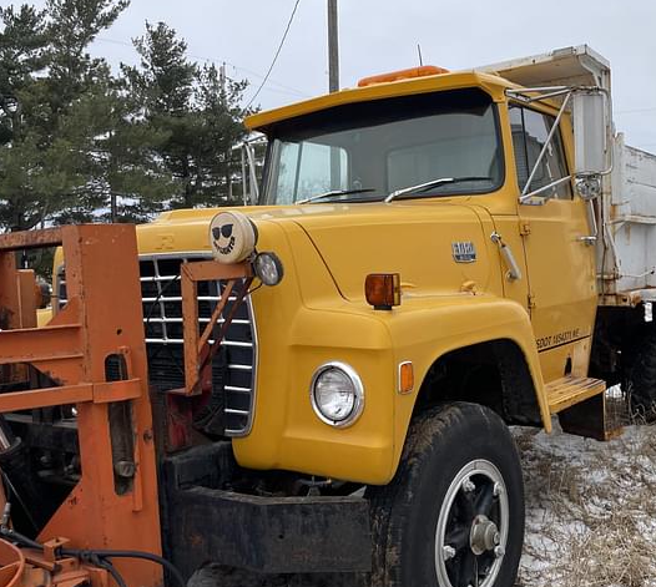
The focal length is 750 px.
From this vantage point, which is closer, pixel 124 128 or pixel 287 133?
pixel 287 133

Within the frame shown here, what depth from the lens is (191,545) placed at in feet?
9.12

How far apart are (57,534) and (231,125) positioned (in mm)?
21490

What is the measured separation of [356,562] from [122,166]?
67.9 feet

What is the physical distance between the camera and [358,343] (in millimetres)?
2662

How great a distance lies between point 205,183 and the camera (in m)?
24.1

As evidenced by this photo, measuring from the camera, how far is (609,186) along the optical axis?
199 inches

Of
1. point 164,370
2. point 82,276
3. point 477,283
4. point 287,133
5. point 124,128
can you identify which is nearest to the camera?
point 82,276

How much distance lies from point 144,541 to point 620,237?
384cm

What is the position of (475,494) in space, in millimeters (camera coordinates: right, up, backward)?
(637, -865, -3185)

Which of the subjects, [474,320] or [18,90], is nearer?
[474,320]

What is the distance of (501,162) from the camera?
13.2 ft

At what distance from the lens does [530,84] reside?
16.7 feet

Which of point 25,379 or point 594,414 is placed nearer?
point 25,379

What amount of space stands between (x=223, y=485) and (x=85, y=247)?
107cm

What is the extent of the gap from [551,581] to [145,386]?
2.13m

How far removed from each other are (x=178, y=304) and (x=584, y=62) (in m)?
3.06

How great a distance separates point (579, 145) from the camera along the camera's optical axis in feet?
13.2

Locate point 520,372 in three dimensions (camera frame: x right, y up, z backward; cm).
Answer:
(94, -38, -360)

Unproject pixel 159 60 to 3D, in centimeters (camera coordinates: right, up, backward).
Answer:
(-551, 761, -2465)

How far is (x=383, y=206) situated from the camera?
3823mm

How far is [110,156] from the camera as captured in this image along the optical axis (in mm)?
21845

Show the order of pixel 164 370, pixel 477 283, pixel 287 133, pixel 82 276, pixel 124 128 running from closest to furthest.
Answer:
pixel 82 276
pixel 164 370
pixel 477 283
pixel 287 133
pixel 124 128
